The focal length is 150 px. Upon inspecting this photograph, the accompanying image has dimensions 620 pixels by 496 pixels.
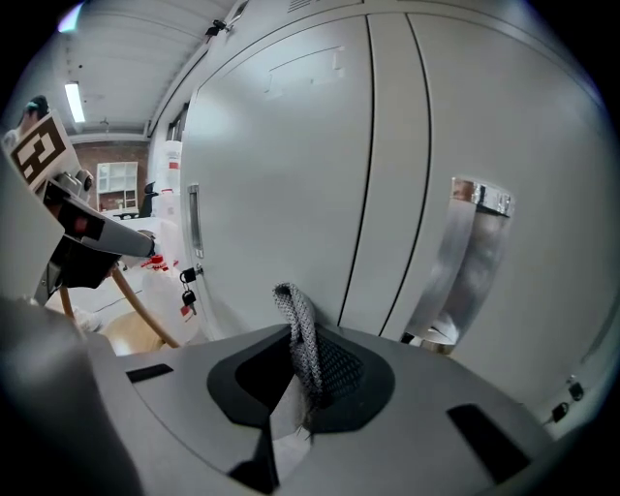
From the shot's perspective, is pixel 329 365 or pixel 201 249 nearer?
pixel 329 365

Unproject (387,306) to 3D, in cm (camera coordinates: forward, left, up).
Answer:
(8.2, -4.9, -3.5)

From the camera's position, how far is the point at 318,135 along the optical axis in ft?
0.249

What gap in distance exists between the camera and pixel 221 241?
151 millimetres

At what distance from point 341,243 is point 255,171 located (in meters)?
0.088

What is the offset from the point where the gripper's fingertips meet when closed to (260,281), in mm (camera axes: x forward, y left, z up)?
(26, 39, 24)

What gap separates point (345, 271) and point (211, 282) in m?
0.198

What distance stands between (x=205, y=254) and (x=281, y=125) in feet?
0.600

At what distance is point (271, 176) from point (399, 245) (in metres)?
0.096

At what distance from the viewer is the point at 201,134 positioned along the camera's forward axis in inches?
5.32

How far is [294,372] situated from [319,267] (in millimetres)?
78

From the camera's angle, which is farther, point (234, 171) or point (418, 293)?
point (234, 171)

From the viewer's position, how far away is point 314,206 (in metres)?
0.089

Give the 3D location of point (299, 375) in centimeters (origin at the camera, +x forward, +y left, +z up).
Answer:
(8.3, 0.6, -8.6)

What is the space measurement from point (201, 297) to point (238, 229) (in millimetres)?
208

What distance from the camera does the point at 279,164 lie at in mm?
93

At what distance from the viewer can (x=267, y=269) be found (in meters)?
0.123

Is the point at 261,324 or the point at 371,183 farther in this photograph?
the point at 261,324

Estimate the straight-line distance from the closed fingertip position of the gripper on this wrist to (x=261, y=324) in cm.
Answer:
7.3

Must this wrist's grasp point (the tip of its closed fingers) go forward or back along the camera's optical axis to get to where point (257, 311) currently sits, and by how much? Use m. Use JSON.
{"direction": "forward", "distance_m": 0.043}

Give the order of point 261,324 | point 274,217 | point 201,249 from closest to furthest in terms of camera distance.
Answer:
1. point 274,217
2. point 261,324
3. point 201,249

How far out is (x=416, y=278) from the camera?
0.230ft

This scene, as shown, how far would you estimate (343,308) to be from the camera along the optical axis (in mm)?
97

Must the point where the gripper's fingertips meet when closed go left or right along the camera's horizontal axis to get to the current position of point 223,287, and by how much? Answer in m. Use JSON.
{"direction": "left", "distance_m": 0.106}

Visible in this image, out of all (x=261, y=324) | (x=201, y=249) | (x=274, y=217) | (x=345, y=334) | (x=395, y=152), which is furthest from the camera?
(x=201, y=249)

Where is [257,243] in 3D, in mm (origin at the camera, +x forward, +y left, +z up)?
(122, 44, 6)

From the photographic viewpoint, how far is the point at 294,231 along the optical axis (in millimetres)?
100
